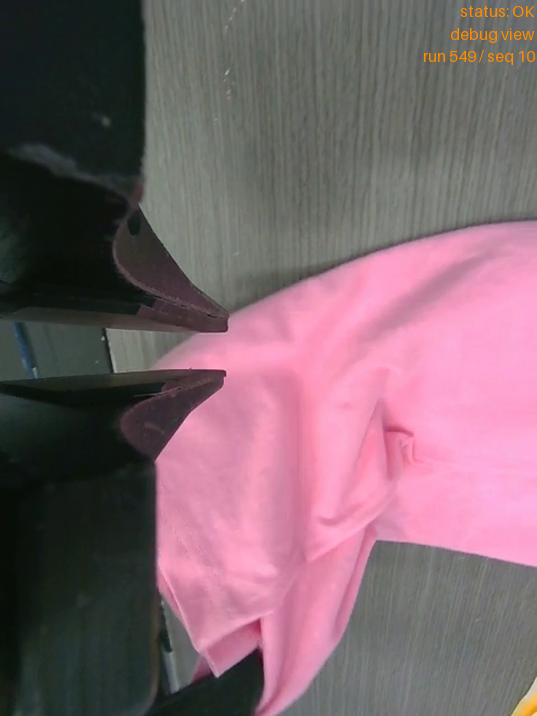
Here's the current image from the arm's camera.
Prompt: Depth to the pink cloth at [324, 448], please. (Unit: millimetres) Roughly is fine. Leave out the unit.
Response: 214

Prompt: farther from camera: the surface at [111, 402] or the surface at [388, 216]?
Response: surface at [388, 216]

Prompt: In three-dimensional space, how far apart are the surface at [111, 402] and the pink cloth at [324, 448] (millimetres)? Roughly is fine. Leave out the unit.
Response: 166

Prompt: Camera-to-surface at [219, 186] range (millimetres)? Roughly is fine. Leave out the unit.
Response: 203

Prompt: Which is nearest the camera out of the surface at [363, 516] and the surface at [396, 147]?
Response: surface at [396, 147]

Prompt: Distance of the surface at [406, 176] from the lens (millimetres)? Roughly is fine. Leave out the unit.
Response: 180

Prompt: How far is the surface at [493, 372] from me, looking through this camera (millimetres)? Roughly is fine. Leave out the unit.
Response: 201

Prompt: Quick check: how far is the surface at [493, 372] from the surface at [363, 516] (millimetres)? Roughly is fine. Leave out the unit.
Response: 92

